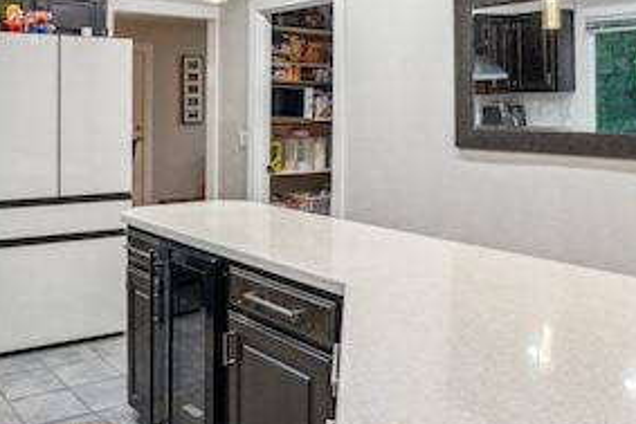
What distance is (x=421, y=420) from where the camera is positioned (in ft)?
4.06

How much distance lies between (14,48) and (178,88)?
160 inches

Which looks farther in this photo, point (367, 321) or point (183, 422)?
point (183, 422)

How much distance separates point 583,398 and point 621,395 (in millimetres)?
70

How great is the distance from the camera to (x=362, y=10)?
437 cm

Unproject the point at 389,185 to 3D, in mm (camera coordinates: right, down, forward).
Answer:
(389, -169, 4305)

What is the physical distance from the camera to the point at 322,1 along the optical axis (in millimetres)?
4653

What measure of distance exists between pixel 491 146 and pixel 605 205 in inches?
23.5

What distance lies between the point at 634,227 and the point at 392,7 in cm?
173

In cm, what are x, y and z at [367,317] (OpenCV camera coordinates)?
(10, 23, 176)

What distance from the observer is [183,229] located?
8.76ft

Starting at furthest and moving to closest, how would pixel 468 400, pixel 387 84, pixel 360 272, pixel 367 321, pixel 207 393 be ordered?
pixel 387 84 > pixel 207 393 > pixel 360 272 > pixel 367 321 > pixel 468 400

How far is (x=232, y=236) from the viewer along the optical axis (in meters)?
2.56

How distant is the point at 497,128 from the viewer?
372cm

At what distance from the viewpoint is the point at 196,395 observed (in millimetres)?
2672

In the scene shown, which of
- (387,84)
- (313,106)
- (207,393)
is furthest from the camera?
(313,106)

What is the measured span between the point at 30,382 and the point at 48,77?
1.61 metres

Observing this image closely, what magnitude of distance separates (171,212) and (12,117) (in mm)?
1350

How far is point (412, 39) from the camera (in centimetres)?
410

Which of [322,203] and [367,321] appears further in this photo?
[322,203]

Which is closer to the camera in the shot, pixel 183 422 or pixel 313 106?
pixel 183 422

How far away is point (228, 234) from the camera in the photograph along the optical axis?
2.60m

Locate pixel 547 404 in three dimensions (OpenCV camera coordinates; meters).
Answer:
(0.36, 0.30, 1.33)
